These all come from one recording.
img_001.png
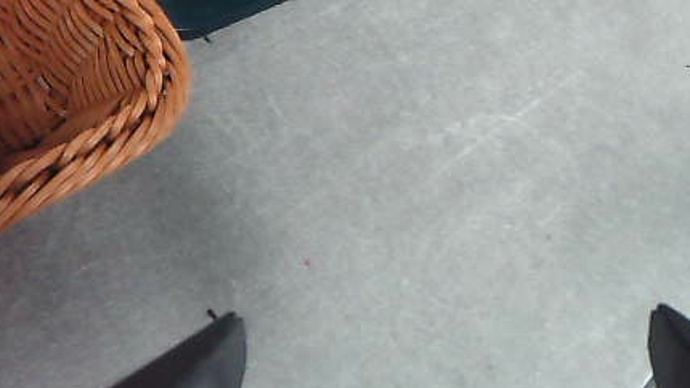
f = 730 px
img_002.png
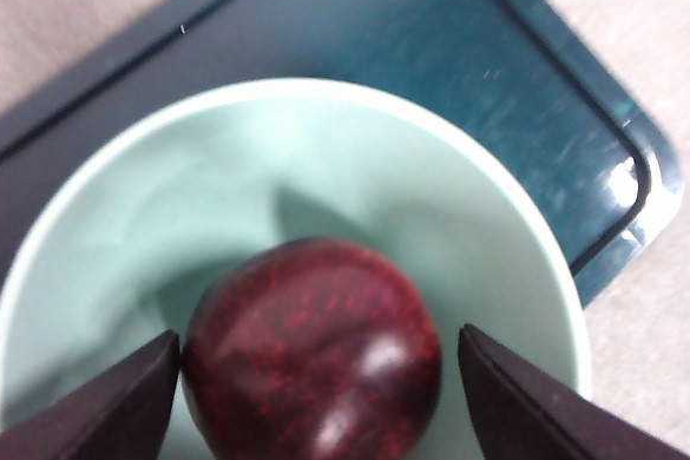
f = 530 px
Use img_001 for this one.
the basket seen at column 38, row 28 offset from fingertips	left 6.1 in; up 0.8 in; forward 6.6 in
